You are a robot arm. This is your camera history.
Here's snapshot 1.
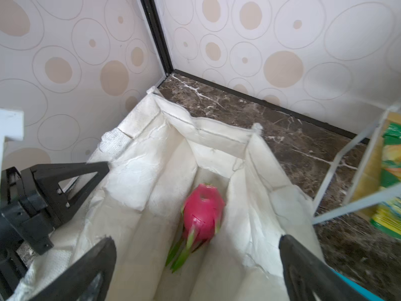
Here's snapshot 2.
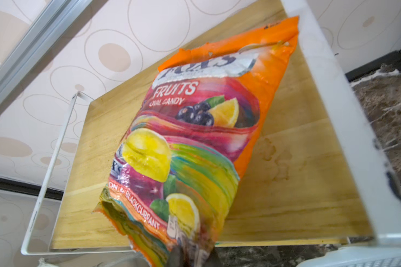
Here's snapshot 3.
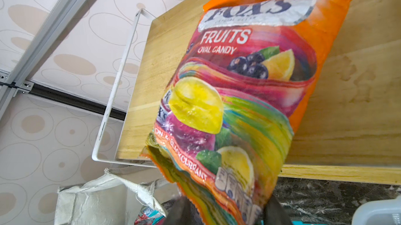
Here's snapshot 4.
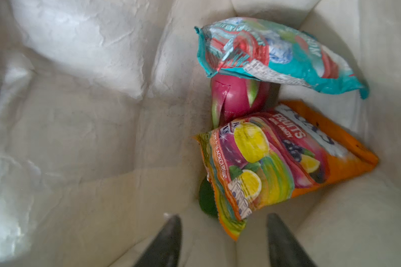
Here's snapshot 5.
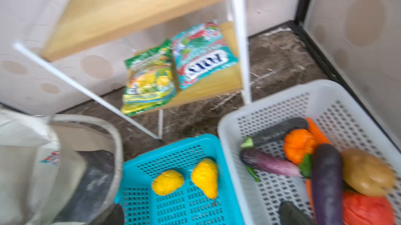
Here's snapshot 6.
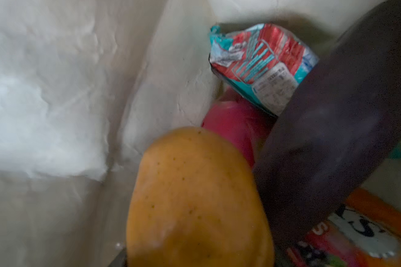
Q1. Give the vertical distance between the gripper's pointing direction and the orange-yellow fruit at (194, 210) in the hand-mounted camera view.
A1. up by 3.6 cm

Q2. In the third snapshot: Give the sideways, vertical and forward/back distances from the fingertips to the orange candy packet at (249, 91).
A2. right by 1.2 cm, up by 4.9 cm, forward by 1.7 cm

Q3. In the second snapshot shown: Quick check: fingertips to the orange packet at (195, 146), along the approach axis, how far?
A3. 2.2 cm

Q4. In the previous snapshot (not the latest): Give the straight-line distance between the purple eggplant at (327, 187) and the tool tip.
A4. 29.0 cm

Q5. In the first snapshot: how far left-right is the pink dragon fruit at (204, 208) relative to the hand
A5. right by 1.7 cm

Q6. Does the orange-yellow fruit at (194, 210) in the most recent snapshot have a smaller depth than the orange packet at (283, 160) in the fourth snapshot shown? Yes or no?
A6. yes

